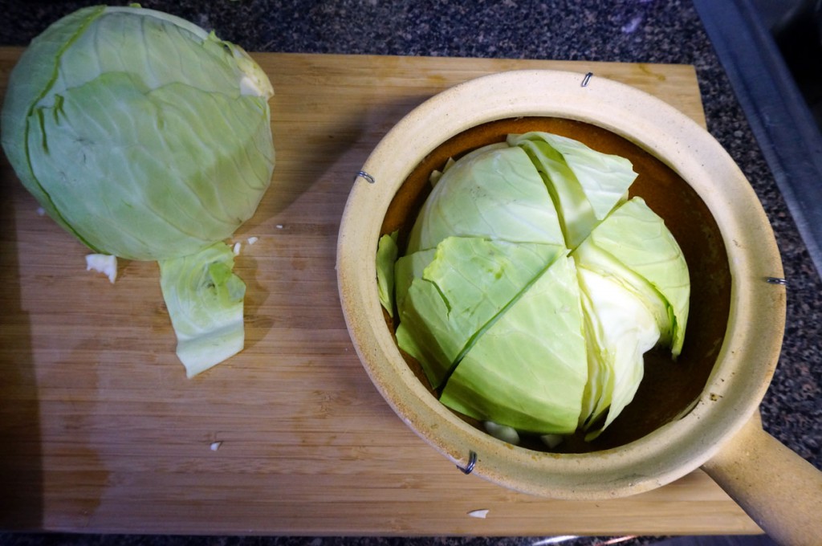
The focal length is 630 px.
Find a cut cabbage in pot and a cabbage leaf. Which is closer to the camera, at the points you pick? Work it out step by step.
Cut cabbage in pot: at (539, 287), depth ≈ 30.6 cm
Cabbage leaf: at (205, 307), depth ≈ 38.0 cm
Compare the depths: 30.6 < 38.0
Answer: cut cabbage in pot
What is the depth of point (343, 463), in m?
0.367
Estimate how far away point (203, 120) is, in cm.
35.0
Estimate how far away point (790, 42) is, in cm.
52.8
